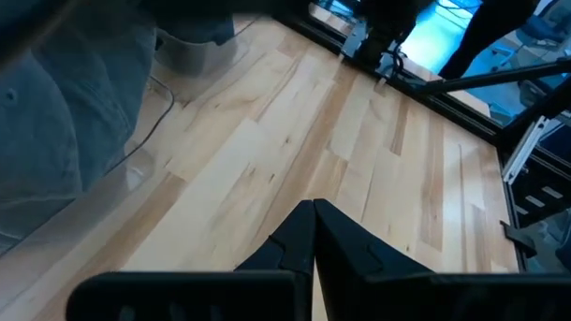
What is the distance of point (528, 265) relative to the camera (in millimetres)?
491

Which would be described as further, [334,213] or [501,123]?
[501,123]

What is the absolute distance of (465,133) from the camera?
68.2 centimetres

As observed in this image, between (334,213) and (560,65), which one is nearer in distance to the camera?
(334,213)

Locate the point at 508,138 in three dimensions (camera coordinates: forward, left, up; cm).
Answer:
(67.2, -50.2, 5.1)

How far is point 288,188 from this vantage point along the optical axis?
41.2 cm

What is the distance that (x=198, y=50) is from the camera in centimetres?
37.3

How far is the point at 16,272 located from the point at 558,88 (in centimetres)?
86.8

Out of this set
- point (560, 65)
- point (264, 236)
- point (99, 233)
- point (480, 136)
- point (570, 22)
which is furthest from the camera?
point (570, 22)

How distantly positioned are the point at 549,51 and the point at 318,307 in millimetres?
4676

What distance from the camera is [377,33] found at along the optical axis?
0.654m

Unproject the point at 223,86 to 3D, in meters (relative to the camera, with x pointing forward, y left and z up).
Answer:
(0.495, 0.101, 0.120)

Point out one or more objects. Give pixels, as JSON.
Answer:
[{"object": "grey hat", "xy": [62, 112]}]

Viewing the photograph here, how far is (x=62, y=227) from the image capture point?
289mm

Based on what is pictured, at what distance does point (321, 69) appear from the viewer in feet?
2.075

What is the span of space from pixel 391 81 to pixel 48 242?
66.7 centimetres

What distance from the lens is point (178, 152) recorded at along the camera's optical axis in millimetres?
386

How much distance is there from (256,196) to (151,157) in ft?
0.446
